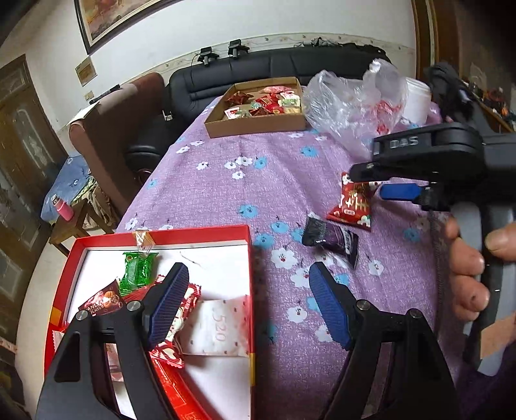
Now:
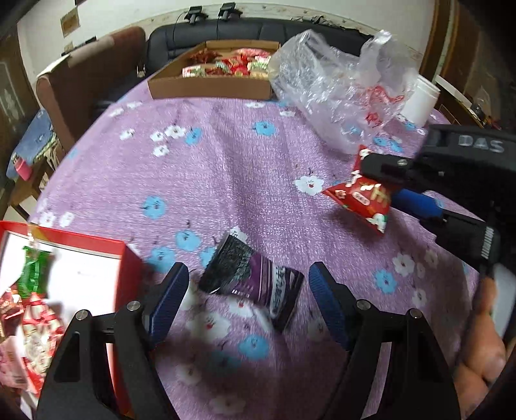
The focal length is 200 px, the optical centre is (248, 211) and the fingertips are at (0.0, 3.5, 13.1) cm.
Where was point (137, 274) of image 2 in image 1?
[251, 253]
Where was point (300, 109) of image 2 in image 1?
[330, 133]
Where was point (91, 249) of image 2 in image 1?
[208, 241]
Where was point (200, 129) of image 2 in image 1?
[265, 157]
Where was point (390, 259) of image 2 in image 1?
[412, 222]
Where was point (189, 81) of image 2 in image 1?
[240, 121]
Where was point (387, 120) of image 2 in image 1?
[392, 127]
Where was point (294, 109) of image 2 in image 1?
[326, 134]
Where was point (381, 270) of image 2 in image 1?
[407, 228]
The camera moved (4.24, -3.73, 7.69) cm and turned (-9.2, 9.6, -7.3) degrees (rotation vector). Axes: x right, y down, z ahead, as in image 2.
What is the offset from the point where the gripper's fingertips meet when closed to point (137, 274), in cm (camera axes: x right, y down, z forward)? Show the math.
In image 1: (251, 253)
Lens distortion: too large to triangulate
Depth: about 11.7 cm
Right of the camera: about -7.6 cm
Down from the camera: about 4.3 cm
Offset = (right, down, depth) - fingertips = (-7.6, 4.3, 11.7) - (0.0, 3.5, 13.1) = (-7.6, 0.8, -1.4) cm
Between the fingers? no
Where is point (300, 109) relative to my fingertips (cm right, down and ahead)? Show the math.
In image 1: (330, 133)
Lens distortion: too large to triangulate
Depth: about 19.1 cm
Right of the camera: about 5.6 cm
Down from the camera: about -11.1 cm
Offset = (right, down, depth) - fingertips = (5.6, -11.1, 19.1) - (0.0, 3.5, 13.1) = (5.6, -14.6, 6.0) cm
Between the fingers? no
